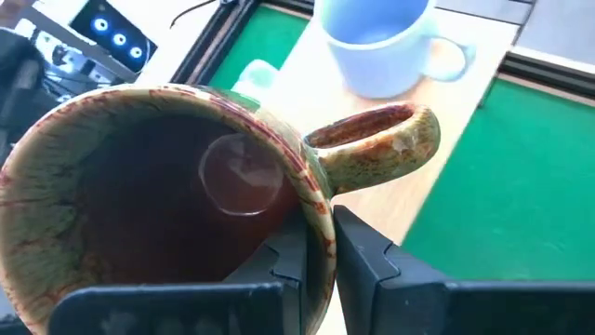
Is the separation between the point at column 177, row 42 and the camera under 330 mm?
No
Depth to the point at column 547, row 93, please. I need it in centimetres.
36.5
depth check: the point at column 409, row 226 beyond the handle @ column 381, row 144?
Yes
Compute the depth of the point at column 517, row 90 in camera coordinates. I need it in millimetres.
378
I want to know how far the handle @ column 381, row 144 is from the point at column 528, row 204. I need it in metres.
0.344
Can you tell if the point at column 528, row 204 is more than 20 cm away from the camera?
Yes
